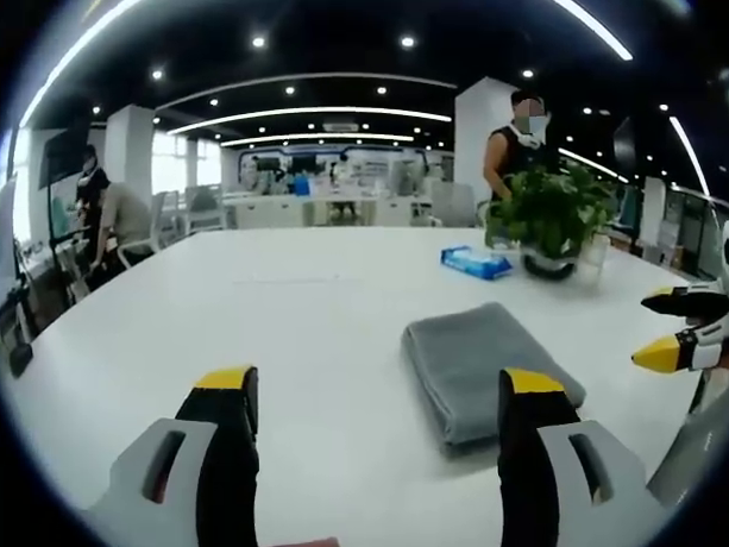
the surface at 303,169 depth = 534.3 centimeters
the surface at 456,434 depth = 15.4 centimeters
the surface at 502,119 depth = 282.4 centimeters
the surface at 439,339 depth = 26.8 centimeters
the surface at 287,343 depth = 32.2 centimeters
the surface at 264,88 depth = 328.5 centimeters
